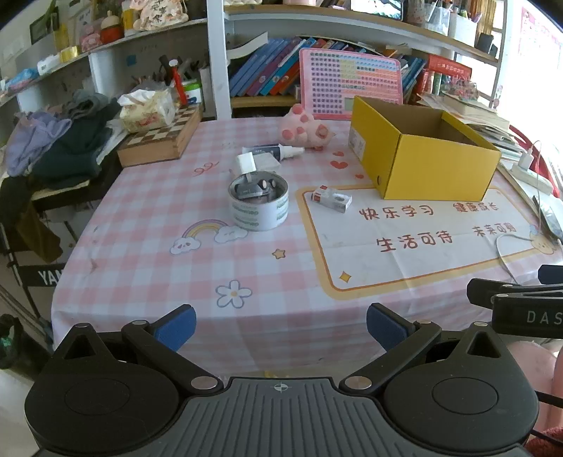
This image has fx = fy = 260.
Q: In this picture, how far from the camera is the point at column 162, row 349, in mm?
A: 75 mm or so.
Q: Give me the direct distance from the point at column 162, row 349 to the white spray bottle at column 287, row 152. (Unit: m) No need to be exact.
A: Around 0.45 m, point to point.
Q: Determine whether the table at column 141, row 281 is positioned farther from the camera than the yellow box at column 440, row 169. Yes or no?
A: No
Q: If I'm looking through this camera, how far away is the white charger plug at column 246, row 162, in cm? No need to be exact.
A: It's about 36 cm away.
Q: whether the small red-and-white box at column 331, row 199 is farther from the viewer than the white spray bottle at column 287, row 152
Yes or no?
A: No
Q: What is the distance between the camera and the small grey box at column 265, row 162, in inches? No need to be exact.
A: It's roughly 17 in from the lens.
